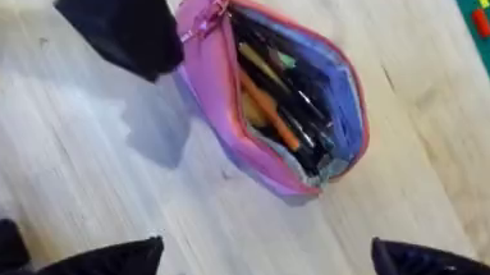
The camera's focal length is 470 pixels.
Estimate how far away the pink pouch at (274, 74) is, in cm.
40.7
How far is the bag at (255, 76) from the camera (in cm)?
43.4
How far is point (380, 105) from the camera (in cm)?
50.9
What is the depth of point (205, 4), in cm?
39.6
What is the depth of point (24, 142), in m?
0.44
